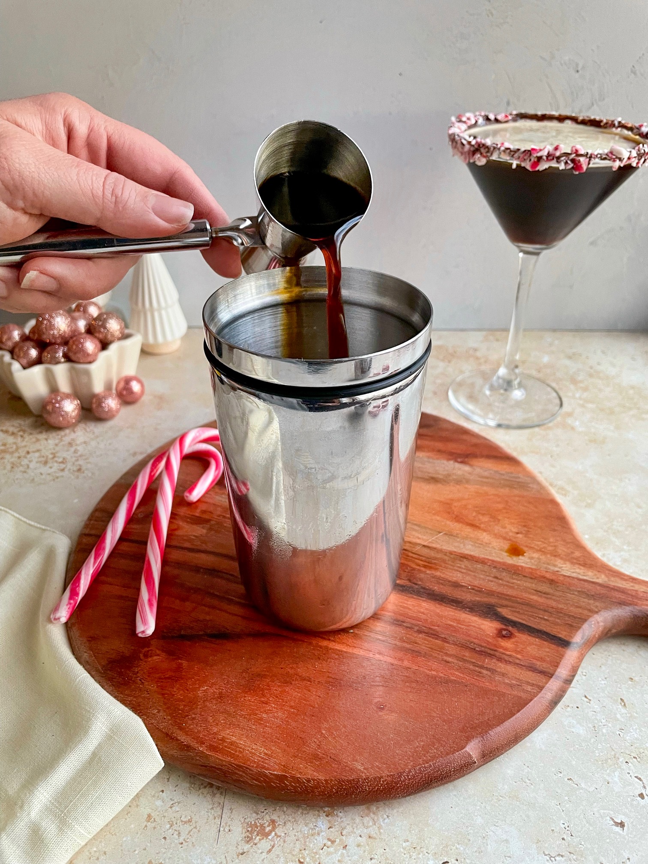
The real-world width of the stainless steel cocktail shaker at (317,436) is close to 0.08 metres.
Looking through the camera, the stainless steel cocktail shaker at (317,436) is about 0.34 metres away.
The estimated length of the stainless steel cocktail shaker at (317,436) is 0.14 metres.
